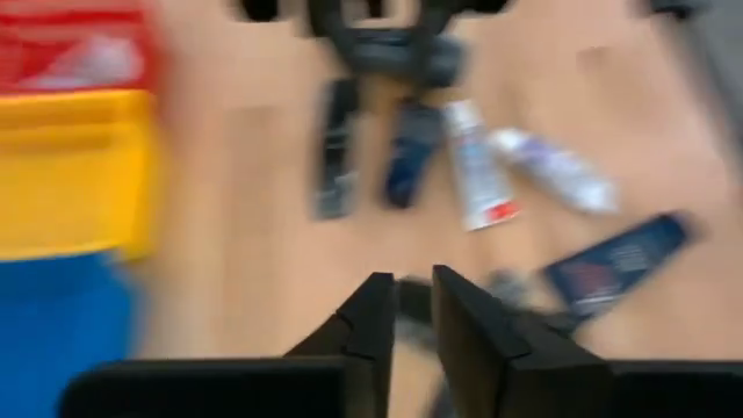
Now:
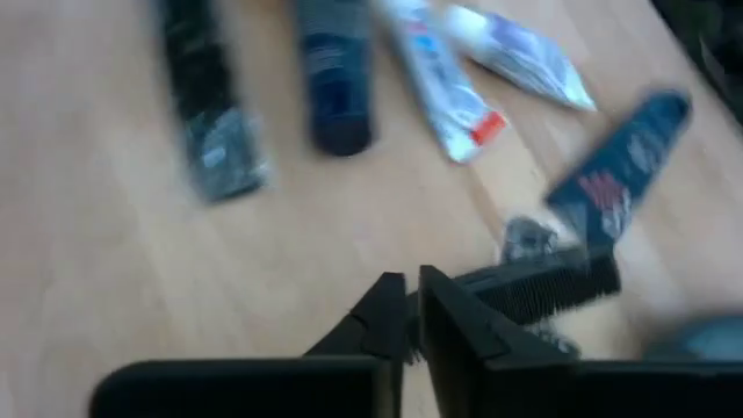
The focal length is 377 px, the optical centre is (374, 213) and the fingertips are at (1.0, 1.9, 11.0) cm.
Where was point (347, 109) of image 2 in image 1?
[401, 183]
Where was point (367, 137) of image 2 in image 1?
[406, 203]
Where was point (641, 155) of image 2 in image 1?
[634, 259]
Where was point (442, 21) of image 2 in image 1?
[491, 135]
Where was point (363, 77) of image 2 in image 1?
[418, 166]
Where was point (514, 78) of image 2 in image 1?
[534, 182]
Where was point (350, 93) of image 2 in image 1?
[407, 174]
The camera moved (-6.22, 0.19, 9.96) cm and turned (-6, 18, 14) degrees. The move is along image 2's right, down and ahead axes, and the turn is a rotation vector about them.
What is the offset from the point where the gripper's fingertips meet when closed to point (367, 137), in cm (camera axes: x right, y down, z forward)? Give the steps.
Same point in image 1: (406, 203)
Lens distortion: small
With the camera's turn undone = (406, 203) rotated by (6, -18, -14) degrees = (278, 170)
Shift in x = 278 - 367 = -89 px
Pixels from centre = 278 - 374 = -96 px
Depth = (focal length × move right - pixels from centre × move ahead) / shift = (377 × (-6.22) - (-96) × 9.96) / (-89) = (-2344.94 - (-956.16)) / (-89) = -1388.78 / (-89) = 15.6 cm
Right of the camera = (x - centre x) × depth / focal length = (367 - 374) × 15.6 / 377 = -0.3 cm
Down from the camera = (y - centre y) × depth / focal length = (137 - 213) × 15.6 / 377 = -3.1 cm
Offset = (right, down, depth) - fingertips = (-0.3, -3.1, 15.6) - (1.0, 1.9, 11.0) = (-1.3, -5.0, 4.6) cm
Would closing now pinch that exact spot? no
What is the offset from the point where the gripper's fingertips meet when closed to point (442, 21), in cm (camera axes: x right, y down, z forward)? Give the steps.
Same point in image 1: (491, 135)
Lens distortion: small
With the camera's turn undone = (491, 135) rotated by (6, -18, -14) degrees = (345, 85)
Shift in x = 345 - 442 = -97 px
Pixels from centre = 345 - 374 = -29 px
Depth = (focal length × move right - pixels from centre × move ahead) / shift = (377 × (-6.22) - (-29) × 9.96) / (-97) = (-2344.94 - (-288.84)) / (-97) = -2056.1 / (-97) = 21.2 cm
Right of the camera = (x - centre x) × depth / focal length = (442 - 374) × 21.2 / 377 = 3.8 cm
Down from the camera = (y - centre y) × depth / focal length = (21 - 213) × 21.2 / 377 = -10.8 cm
Offset = (right, down, depth) - fingertips = (3.8, -10.8, 21.2) - (1.0, 1.9, 11.0) = (2.8, -12.7, 10.2) cm
Would closing now pinch that exact spot? no
